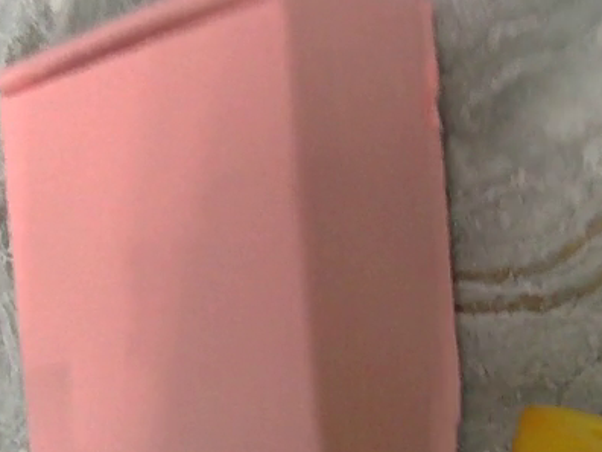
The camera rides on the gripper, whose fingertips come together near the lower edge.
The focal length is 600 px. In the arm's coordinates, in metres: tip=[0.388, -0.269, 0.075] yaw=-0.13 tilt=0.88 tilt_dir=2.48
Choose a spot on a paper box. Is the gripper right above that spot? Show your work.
Paper box: at (221, 296)
Where the gripper would land: (281, 426)
Offset right in the picture ≈ -0.011 m
Offset up in the picture ≈ 0.021 m
Picture right, in the arm's axes = (cos(yaw), sin(yaw)) = (cos(-0.13), sin(-0.13)) = (0.992, -0.130)
Picture up, in the arm's axes = (-sin(yaw), cos(yaw)) = (0.130, 0.992)
Move = offset right × picture right + offset up × picture up = -0.011 × (0.992, -0.130) + 0.021 × (0.130, 0.992) = (-0.008, 0.022) m
Target = tip + move = (0.388, -0.269) + (-0.008, 0.022) = (0.380, -0.247) m
Length of the move = √((-0.008)² + 0.022²) = 0.023 m
Lined up (within 0.02 m)? 0.023 ≥ 0.02, so no
